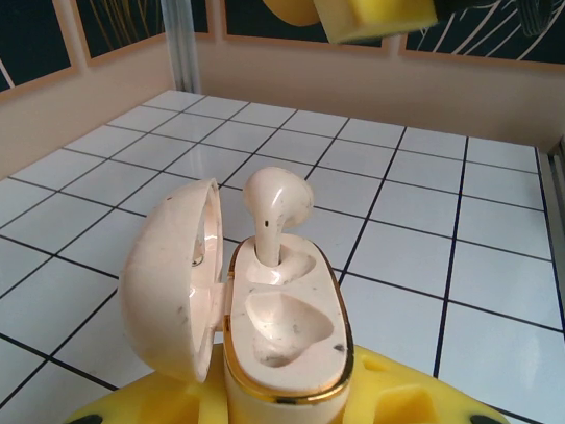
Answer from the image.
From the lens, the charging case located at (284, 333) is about 2.8 inches away.
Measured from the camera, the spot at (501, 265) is 17.1 inches away.
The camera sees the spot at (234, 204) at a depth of 20.7 inches.
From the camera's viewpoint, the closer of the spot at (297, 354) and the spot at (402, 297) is the spot at (297, 354).
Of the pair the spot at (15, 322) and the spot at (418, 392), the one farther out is the spot at (15, 322).
